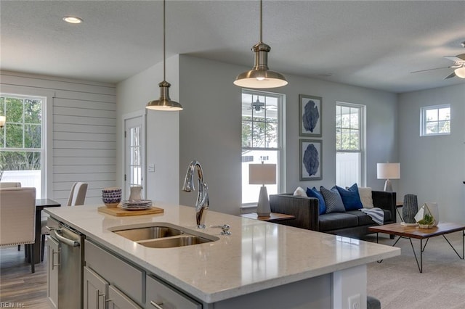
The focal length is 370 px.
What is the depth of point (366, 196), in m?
6.201
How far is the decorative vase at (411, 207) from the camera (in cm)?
480.9
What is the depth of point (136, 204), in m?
2.639
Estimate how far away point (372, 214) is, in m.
5.660
